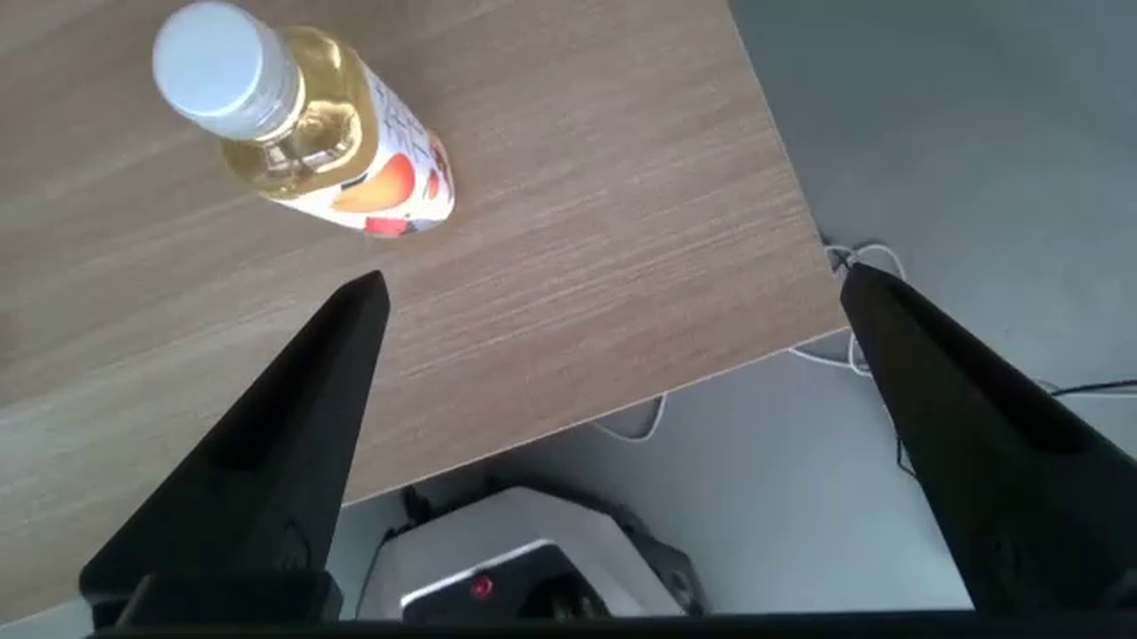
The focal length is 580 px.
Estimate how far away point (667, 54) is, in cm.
34.8
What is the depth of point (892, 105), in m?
1.053
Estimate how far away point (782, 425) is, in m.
1.073
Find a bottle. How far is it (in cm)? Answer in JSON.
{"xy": [329, 148], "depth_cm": 21.7}
